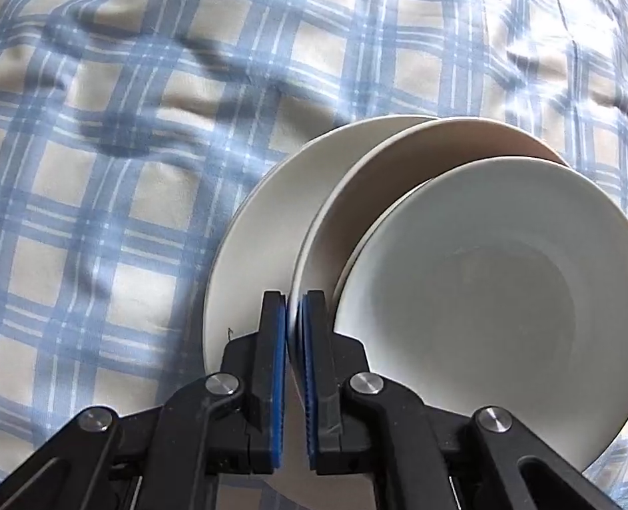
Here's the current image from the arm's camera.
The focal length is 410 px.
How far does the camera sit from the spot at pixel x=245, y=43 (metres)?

About 0.189 metres.

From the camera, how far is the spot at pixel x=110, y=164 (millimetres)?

The depth is 175 millimetres.

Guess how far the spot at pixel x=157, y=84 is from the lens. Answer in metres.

About 0.181 metres from the camera.

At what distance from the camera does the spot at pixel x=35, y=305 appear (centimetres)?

Roughly 15.9 centimetres.

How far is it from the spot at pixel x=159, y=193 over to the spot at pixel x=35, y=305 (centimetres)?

My estimate is 8.2 centimetres.

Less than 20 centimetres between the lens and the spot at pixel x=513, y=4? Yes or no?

No

